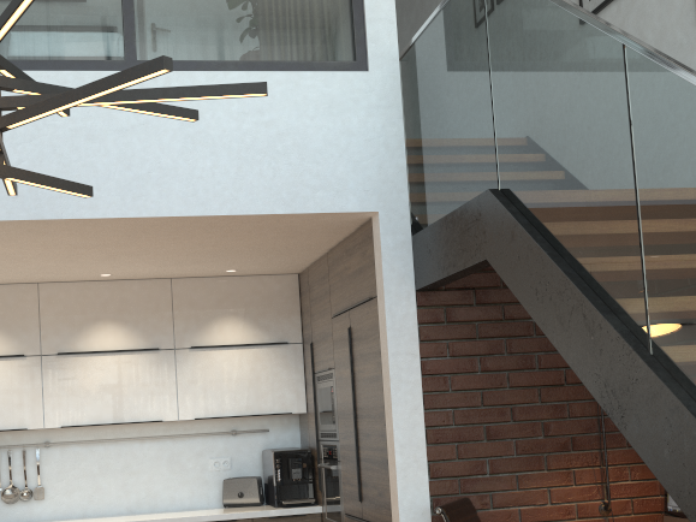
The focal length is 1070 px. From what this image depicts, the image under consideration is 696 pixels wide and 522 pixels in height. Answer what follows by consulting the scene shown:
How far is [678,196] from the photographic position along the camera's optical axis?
3.00 metres

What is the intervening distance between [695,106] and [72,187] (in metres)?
1.64

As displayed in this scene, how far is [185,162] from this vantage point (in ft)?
16.6

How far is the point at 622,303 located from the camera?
332 cm

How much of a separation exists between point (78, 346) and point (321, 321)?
161 cm

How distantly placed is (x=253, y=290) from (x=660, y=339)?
4335mm

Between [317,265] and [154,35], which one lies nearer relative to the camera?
[154,35]

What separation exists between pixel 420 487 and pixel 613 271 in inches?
81.3

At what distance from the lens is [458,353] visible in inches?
206

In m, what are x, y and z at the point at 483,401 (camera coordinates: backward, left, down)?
(-5.22, -0.66, 0.69)

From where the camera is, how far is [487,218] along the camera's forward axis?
168 inches

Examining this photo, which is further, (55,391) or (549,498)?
(55,391)

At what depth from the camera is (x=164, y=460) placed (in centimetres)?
715

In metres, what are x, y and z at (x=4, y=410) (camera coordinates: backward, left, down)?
(-6.65, 2.19, 0.95)

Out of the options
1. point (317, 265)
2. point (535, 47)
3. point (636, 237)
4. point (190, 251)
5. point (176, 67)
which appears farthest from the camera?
point (317, 265)

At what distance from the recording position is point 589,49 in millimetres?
3505

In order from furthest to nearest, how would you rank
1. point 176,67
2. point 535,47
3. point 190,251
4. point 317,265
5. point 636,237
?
point 317,265 → point 190,251 → point 176,67 → point 535,47 → point 636,237

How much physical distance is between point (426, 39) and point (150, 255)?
6.71ft

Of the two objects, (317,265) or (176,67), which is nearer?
(176,67)

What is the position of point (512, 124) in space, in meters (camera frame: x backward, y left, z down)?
(-4.12, -0.62, -0.51)

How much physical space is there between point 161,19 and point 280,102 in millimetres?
695

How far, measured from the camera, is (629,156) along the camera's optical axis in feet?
10.7

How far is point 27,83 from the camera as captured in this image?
7.88 feet
